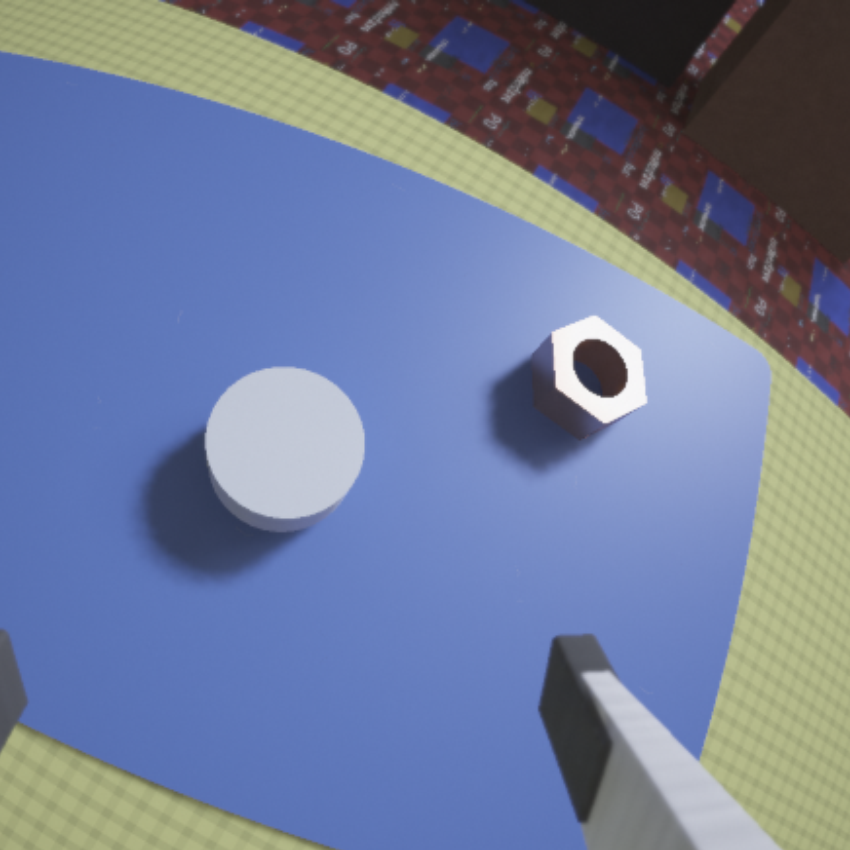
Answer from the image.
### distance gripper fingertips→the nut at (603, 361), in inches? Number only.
8.0

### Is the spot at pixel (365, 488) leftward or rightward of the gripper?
right

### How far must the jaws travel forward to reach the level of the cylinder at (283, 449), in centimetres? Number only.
11.5

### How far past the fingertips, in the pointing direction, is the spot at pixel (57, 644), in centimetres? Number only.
8.8

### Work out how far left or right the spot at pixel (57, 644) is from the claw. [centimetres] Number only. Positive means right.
-8.1

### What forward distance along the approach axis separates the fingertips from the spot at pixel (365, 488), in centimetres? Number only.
13.3

